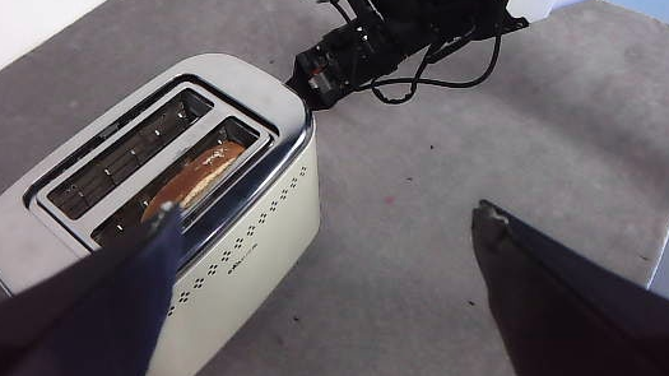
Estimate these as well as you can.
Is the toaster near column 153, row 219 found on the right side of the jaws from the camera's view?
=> no
